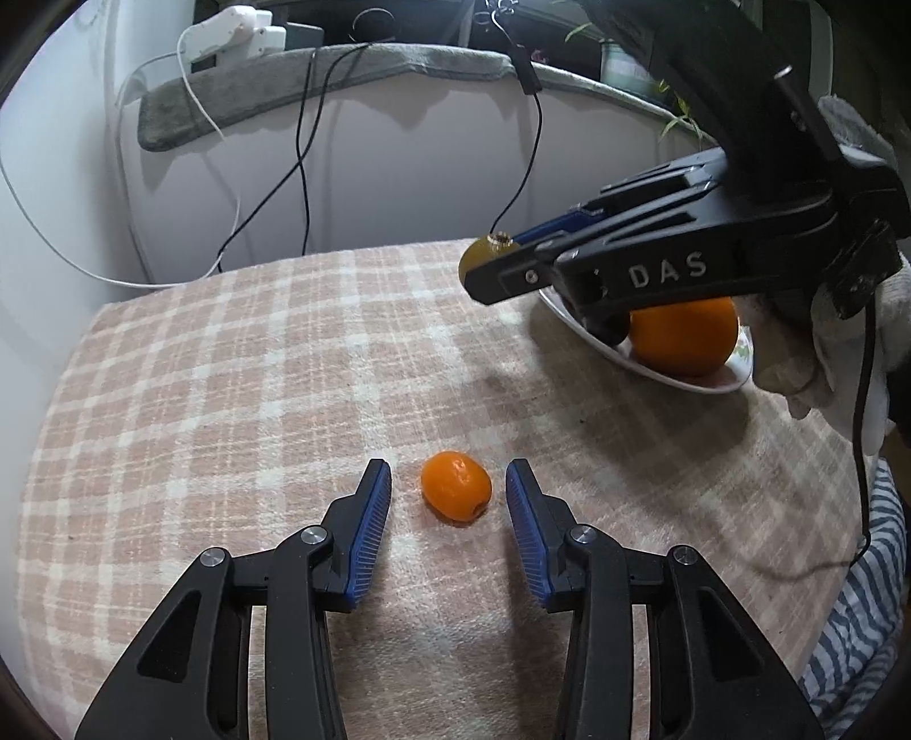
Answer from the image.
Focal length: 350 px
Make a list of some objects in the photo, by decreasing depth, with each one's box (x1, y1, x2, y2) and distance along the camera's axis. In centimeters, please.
- white plate: [539, 287, 753, 394], 16.7 cm
- small orange fruit: [629, 297, 739, 377], 15.3 cm
- small orange fruit: [421, 451, 492, 523], 11.6 cm

